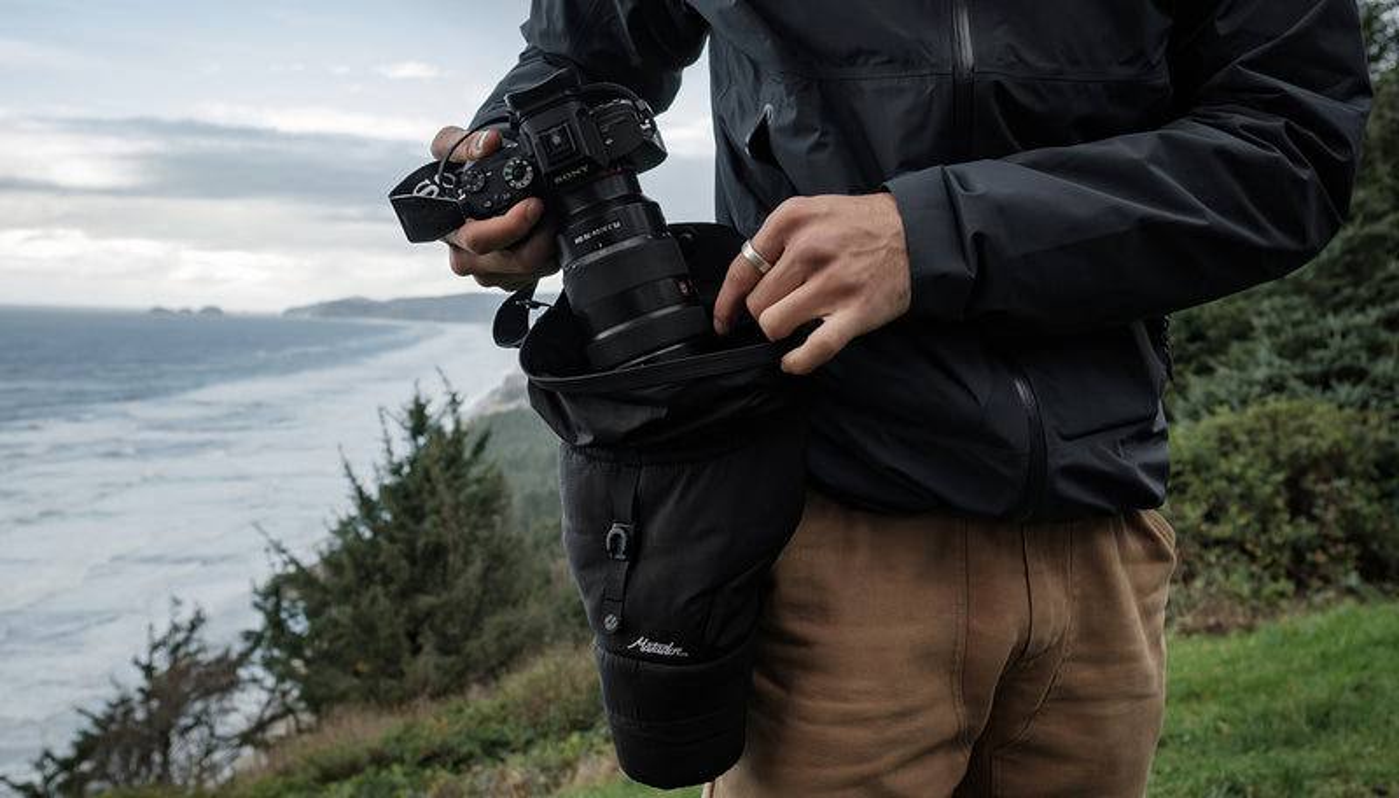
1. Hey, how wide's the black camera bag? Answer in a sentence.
Measured across, the black camera bag comes to 14.2 centimetres.
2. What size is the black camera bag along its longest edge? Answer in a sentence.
The estimate for the length of the black camera bag is 34.2 centimetres.
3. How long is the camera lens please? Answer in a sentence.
A ruler laid along the camera lens would read about 12.2 centimetres.
